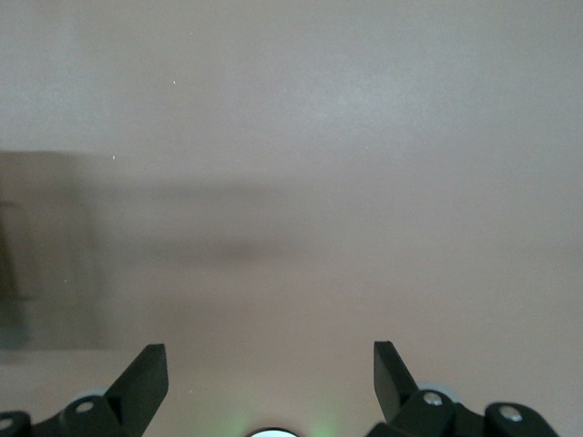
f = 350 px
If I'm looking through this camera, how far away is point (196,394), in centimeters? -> 65.8 centimeters
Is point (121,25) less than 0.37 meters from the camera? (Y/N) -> N
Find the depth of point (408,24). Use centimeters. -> 50.7 centimeters
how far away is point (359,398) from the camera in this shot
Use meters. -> 0.653 meters
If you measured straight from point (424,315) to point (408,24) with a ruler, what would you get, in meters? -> 0.467 meters
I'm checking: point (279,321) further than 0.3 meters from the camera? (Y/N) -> Y
